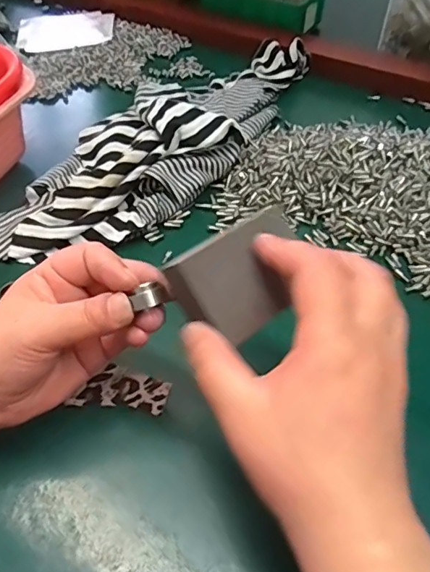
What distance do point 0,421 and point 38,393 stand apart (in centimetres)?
2.5

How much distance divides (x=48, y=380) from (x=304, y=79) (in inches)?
18.95

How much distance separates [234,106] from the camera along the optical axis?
19.52 inches

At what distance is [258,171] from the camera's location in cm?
44.5

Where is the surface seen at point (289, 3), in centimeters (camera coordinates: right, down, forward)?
(8.7, -33.2, 59.3)

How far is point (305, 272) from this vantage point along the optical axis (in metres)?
0.210

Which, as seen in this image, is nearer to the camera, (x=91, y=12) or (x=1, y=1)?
(x=91, y=12)

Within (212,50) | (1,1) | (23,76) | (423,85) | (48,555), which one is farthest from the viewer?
(1,1)

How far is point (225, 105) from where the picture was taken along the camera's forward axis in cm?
49.1

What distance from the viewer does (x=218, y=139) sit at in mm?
435

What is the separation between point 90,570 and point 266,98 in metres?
0.464

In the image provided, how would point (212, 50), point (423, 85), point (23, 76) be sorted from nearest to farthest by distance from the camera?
point (23, 76), point (423, 85), point (212, 50)

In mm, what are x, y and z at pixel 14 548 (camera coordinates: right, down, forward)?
(-107, 141, 251)

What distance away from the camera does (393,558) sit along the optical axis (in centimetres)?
17.0

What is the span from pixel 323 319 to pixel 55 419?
19.1cm

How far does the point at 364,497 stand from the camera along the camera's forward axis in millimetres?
178

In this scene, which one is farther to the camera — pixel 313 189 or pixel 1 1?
pixel 1 1

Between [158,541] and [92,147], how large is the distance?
0.359 metres

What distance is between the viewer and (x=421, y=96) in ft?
1.788

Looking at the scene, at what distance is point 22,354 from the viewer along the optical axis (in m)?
0.237

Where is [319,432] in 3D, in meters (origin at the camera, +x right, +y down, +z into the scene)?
(0.039, 0.056, 0.182)

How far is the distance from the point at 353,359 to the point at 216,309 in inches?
2.83
